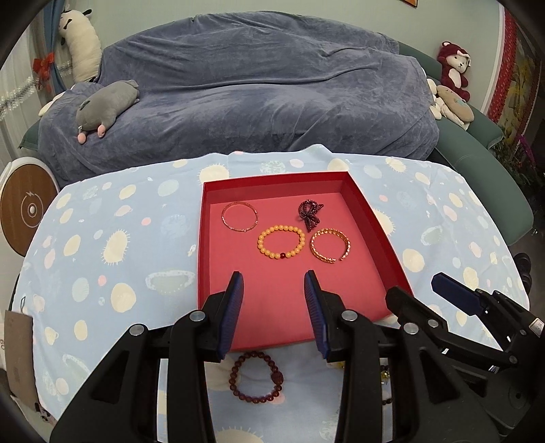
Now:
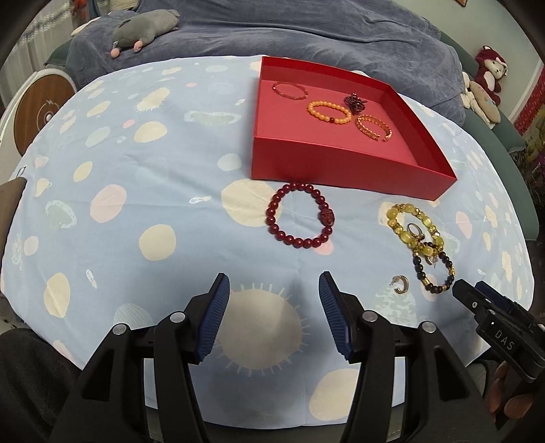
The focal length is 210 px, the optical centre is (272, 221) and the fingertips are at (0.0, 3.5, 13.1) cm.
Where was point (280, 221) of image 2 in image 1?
[240, 386]
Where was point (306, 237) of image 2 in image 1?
[262, 395]
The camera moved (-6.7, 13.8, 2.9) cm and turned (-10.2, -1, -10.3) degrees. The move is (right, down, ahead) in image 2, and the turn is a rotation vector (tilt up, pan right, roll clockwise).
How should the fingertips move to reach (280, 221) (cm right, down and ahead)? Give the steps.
Match in image 1: (240, 386)
Lens distortion: too large to triangulate
Estimated depth ≈ 17.7 cm
Right of the camera = (x − centre x) × depth ÷ focal length = (280 − 272) × 17.7 ÷ 210 = 0.7 cm
Down from the camera = (y − centre y) × depth ÷ focal length = (221 − 221) × 17.7 ÷ 210 = 0.0 cm
From the fingertips = (right, down, depth) − fingertips = (0.7, 0.0, 17.7) − (0.0, 3.5, 13.1) = (0.7, -3.5, 4.6) cm
If I closed now, would that point be between the fingertips? no
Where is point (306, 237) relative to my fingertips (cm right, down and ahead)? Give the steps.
Match in image 1: (262, 395)
Lens distortion: too large to triangulate
Estimated depth ≈ 17.3 cm
Right of the camera = (x − centre x) × depth ÷ focal length = (306 − 272) × 17.3 ÷ 210 = 2.8 cm
Down from the camera = (y − centre y) × depth ÷ focal length = (237 − 221) × 17.3 ÷ 210 = 1.3 cm
From the fingertips = (right, down, depth) − fingertips = (2.8, 1.3, 17.3) − (0.0, 3.5, 13.1) = (2.8, -2.2, 4.2) cm
If I closed now, would that point be between the fingertips? no
